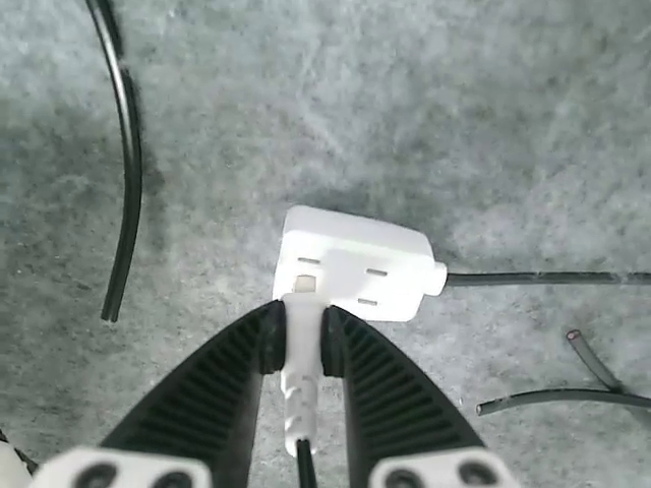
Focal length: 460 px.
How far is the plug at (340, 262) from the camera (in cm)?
15.1
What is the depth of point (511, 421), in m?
0.210
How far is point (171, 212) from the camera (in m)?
0.154
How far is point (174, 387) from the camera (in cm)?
9.2
